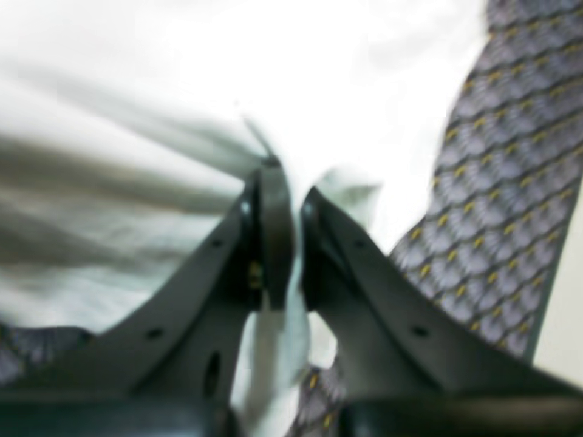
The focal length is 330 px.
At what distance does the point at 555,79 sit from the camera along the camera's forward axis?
0.929 feet

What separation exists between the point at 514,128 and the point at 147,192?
0.278 meters

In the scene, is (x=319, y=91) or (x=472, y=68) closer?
(x=319, y=91)

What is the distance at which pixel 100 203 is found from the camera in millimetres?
148

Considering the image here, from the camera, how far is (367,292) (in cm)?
6.7

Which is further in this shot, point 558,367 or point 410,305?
point 558,367

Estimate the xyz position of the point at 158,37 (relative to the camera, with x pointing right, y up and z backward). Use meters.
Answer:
(-0.063, 0.085, -0.155)

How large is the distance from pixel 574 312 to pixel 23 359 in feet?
1.342

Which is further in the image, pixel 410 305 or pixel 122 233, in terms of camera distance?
pixel 122 233

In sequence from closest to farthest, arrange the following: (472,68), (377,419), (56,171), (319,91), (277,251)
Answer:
1. (377,419)
2. (277,251)
3. (56,171)
4. (319,91)
5. (472,68)

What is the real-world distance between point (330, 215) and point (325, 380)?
0.529 ft

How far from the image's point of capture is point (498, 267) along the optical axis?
265mm

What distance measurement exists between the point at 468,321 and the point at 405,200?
0.395 ft

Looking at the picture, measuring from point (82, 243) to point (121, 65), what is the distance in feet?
0.265

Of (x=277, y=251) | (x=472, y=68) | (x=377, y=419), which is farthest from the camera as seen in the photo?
(x=472, y=68)

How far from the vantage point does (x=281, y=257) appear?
3.73 inches

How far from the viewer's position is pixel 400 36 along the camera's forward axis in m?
0.201

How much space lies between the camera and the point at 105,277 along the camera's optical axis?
0.155 metres

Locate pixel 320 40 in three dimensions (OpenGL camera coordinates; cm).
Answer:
(1.6, 9.8, -18.3)

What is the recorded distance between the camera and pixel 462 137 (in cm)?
25.1

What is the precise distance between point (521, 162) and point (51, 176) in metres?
0.320

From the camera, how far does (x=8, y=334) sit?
14.9 centimetres

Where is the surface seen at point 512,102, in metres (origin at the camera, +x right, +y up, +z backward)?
(0.177, 0.093, -0.267)
